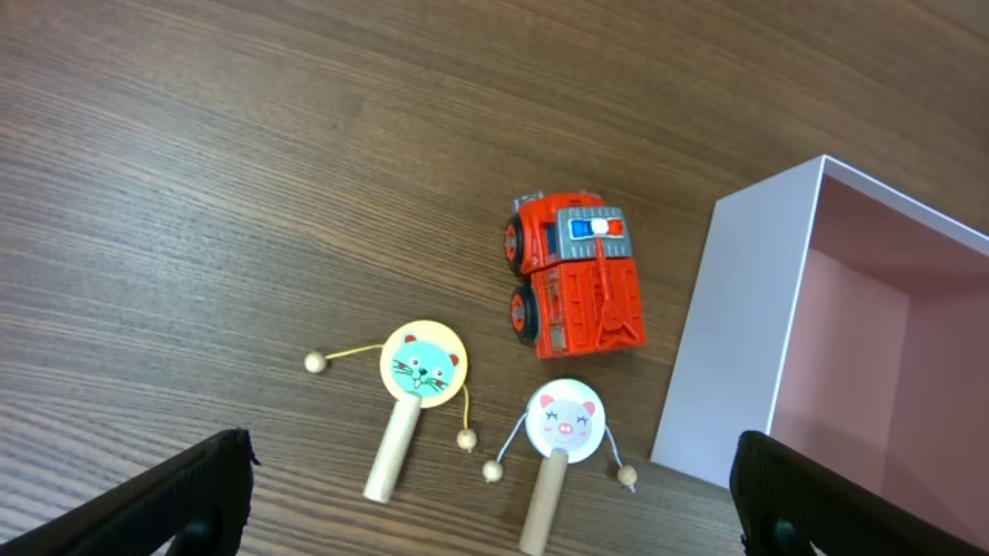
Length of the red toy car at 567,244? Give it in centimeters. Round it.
~9 centimeters
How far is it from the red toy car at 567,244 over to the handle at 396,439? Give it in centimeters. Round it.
~14 centimeters
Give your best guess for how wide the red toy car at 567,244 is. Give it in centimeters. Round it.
~6 centimeters
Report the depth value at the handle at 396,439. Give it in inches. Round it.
~11 inches
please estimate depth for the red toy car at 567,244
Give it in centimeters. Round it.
~26 centimeters
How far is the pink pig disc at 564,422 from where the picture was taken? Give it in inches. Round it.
~12 inches
